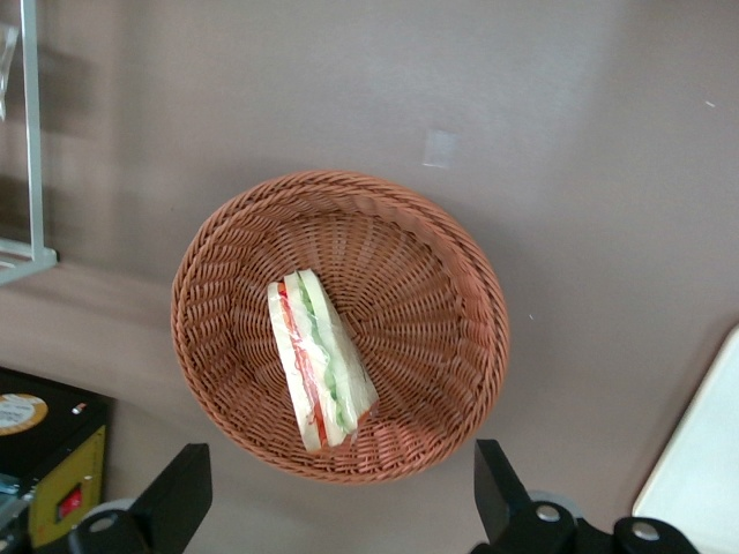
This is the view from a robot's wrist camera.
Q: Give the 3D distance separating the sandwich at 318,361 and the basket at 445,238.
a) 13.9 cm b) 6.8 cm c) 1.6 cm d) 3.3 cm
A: a) 13.9 cm
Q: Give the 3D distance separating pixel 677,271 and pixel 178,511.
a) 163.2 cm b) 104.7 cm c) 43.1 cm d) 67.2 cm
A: c) 43.1 cm
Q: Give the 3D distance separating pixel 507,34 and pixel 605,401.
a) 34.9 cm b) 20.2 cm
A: a) 34.9 cm
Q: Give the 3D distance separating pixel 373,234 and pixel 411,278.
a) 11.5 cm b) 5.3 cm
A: b) 5.3 cm
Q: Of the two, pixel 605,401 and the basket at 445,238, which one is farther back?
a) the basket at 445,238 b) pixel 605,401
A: b) pixel 605,401
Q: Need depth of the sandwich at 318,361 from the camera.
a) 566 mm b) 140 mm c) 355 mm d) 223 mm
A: c) 355 mm
